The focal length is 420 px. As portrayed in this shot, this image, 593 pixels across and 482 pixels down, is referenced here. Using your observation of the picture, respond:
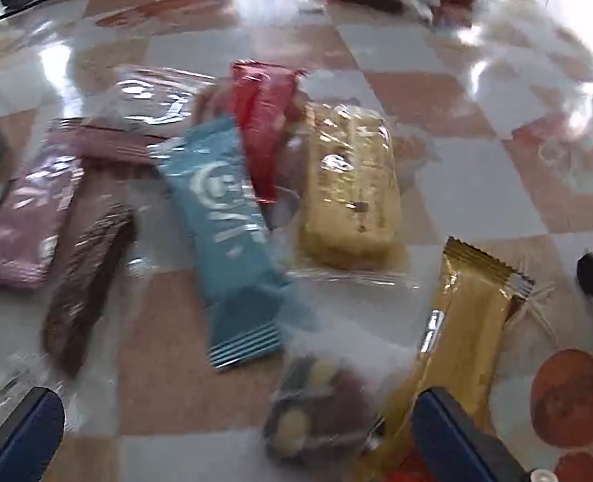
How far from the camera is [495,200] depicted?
18.6cm

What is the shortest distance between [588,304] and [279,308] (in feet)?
0.476

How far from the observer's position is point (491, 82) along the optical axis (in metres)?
0.247

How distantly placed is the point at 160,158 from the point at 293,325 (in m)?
0.085

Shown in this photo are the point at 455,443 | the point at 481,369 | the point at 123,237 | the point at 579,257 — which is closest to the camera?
the point at 455,443

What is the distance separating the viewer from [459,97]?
0.757 ft

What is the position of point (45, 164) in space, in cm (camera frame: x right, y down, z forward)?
(-11.2, -3.7, 16.2)

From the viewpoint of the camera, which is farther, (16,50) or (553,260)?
(16,50)

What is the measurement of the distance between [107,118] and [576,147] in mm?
271

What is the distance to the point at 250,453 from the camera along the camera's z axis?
0.118 m

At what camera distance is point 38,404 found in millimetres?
83

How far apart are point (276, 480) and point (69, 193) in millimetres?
141

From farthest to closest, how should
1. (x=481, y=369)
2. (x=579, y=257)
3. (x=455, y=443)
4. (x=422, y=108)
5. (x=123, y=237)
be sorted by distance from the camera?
1. (x=422, y=108)
2. (x=579, y=257)
3. (x=123, y=237)
4. (x=481, y=369)
5. (x=455, y=443)

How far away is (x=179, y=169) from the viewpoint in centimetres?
15.4

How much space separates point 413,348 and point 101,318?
4.50 inches

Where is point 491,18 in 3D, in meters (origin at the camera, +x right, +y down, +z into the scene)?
(0.188, -0.207, 0.319)

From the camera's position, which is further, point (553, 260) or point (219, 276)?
point (553, 260)

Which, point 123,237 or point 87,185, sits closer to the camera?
point 123,237

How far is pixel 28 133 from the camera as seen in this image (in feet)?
0.644

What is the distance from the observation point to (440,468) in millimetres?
88

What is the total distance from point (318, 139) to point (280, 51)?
105 millimetres

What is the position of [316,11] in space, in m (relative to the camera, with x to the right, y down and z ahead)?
(0.021, -0.175, 0.284)

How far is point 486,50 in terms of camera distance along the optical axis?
0.275m
